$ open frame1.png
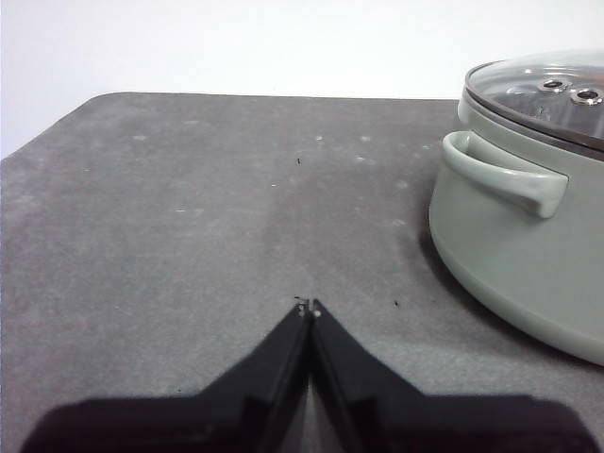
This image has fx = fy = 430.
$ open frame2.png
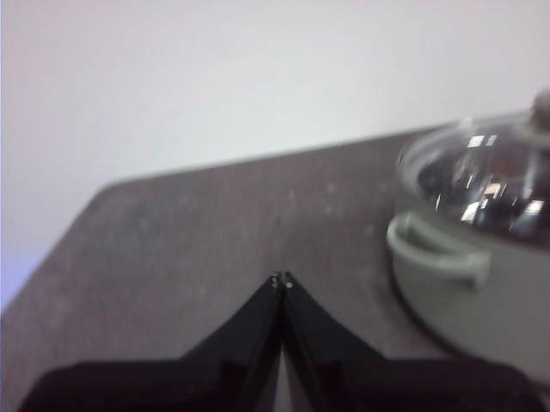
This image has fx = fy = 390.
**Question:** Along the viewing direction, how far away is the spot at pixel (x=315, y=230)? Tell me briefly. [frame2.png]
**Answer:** Maybe 51.9 centimeters.

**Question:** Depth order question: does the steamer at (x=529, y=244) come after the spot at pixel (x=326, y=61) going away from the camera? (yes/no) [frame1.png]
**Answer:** No

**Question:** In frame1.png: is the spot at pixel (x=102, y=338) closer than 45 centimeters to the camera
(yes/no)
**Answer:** Yes

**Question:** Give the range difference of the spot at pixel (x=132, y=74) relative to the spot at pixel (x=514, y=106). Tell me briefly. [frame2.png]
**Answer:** Estimated -11.9 centimeters.

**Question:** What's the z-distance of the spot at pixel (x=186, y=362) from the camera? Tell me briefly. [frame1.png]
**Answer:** 26.0 centimeters from the camera.

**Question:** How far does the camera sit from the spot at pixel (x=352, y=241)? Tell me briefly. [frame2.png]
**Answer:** I'd say 48.5 centimeters.

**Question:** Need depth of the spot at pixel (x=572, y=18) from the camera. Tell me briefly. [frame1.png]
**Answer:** The depth is 70.6 centimeters.

